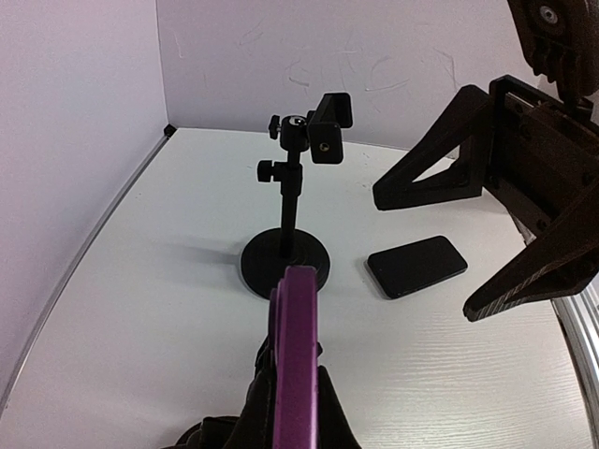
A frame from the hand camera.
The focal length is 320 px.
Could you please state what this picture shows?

The picture shows a black adjustable stand and a black phone on a white table, with a dark gripper at the right and a purple object in the foreground.

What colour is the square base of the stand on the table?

The base is black, but it is round, not square.

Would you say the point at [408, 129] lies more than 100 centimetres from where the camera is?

No

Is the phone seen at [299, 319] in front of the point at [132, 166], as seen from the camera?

Yes

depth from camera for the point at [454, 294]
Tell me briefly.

Relative to the camera, the point at [454, 294] sits at a depth of 38.0 centimetres.

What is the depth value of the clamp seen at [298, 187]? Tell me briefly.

The z-distance from the camera to the clamp seen at [298, 187] is 31.7 centimetres.

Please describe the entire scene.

A white table stands against pale walls, and a black stand with a round base and an adjustable holder is placed on it. A black phone lies flat to the right of the stand. Black gripper fingers reach in from the right, while an upright purple object and some dark parts occupy the lower foreground.

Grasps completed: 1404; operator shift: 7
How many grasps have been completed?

1404 grasps

